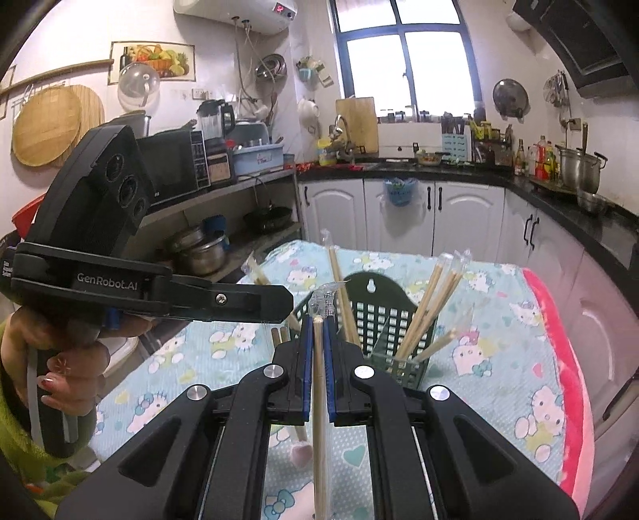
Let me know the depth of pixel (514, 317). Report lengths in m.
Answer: About 0.355 m
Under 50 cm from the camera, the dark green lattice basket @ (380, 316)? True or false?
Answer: True
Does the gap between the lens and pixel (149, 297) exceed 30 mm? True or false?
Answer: True
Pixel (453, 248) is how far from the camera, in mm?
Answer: About 1236 mm
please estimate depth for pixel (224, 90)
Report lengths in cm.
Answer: About 121.9 cm
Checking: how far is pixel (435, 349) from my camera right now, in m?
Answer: About 0.190 m
